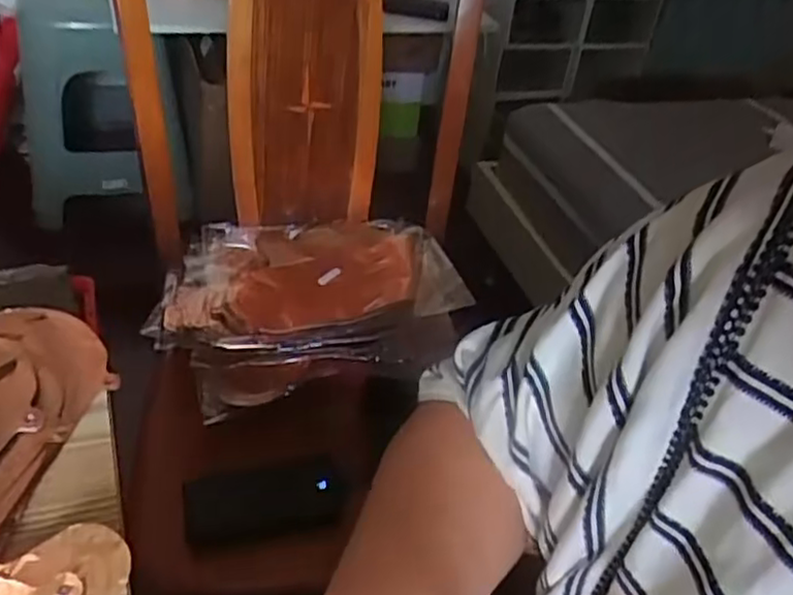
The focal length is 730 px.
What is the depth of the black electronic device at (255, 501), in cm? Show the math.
Opposite edges: (184, 515), (347, 487)
True size ≈ 17.1 cm
Size in the image = √((347 − 184)² + (515 − 487)²) = 165 px
Depth = focal length × true size ÷ size in the image = 730 × 17.1 ÷ 165 = 75.7 cm
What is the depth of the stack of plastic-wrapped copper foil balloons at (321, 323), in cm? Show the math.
Opposite edges: (144, 336), (452, 262)
True size ≈ 38.6 cm
Size in the image = √((452 − 144)² + (336 − 262)²) = 317 px
Depth = focal length × true size ÷ size in the image = 730 × 38.6 ÷ 317 = 88.9 cm
